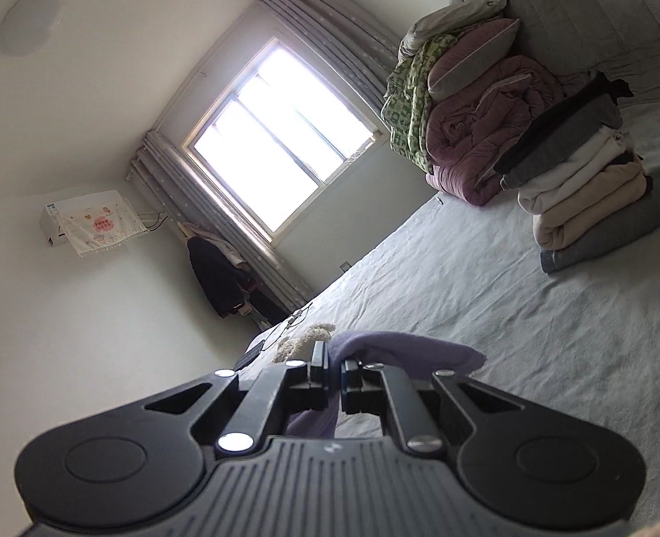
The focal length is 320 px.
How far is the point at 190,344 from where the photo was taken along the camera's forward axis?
2359mm

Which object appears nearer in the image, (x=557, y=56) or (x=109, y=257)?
(x=557, y=56)

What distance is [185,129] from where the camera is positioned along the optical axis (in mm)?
2713

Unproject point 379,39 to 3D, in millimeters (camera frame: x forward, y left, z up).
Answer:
(2063, -391, 1800)

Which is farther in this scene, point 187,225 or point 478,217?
point 187,225

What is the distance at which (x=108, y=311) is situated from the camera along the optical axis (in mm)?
1946

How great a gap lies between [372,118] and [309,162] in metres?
0.694

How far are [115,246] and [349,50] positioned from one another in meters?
2.493

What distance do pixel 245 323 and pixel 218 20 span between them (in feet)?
9.245

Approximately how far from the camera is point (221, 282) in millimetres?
2683

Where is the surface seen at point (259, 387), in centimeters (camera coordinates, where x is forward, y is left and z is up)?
(8.1, 1.9, -3.2)

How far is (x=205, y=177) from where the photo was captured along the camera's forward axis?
111.79 inches

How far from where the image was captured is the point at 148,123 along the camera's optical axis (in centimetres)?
255.1

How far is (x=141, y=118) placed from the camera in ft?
7.842

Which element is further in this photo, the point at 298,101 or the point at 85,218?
the point at 298,101

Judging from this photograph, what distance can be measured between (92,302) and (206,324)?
3.326ft

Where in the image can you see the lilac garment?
(398, 347)

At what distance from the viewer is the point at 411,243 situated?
45.08 inches
